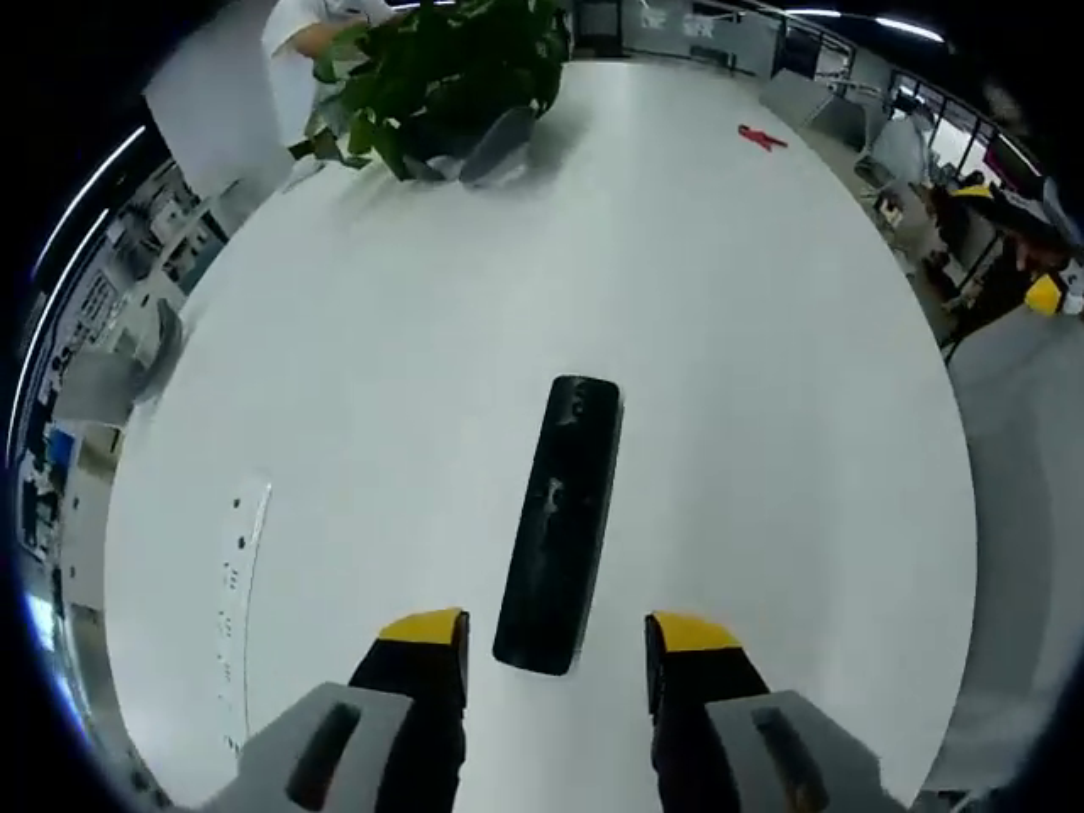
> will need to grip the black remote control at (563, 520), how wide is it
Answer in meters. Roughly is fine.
The black remote control at (563, 520): about 0.04 meters.
